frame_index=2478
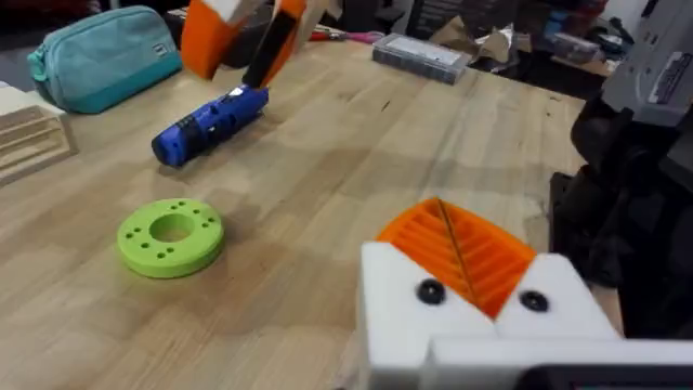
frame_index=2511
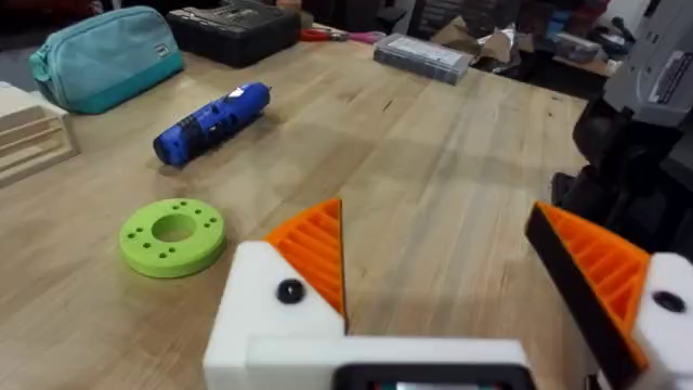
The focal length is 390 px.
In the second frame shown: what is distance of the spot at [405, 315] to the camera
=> 34.3 cm
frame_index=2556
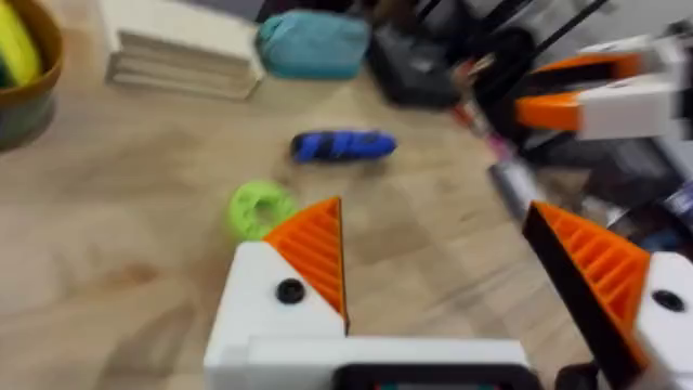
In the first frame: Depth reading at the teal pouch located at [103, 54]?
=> 52.6 cm
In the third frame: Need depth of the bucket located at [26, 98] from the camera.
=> 30.5 cm
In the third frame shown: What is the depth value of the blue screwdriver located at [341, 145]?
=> 58.7 cm
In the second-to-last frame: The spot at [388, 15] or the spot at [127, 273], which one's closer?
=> The spot at [127, 273]
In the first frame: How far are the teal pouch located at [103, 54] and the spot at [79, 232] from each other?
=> 28.8 cm
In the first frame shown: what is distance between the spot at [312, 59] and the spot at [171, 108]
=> 34.4 cm
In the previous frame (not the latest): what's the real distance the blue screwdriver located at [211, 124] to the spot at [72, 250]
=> 20.9 cm
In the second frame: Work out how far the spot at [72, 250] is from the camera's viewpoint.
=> 34.4 cm
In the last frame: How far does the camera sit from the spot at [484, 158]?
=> 95.6 cm
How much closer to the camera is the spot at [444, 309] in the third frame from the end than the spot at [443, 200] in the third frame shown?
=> 64.3 cm
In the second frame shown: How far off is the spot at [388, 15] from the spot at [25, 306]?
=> 151.9 cm
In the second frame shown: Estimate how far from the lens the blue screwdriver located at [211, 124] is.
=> 48.3 cm
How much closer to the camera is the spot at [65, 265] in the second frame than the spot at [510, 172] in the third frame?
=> 58.3 cm
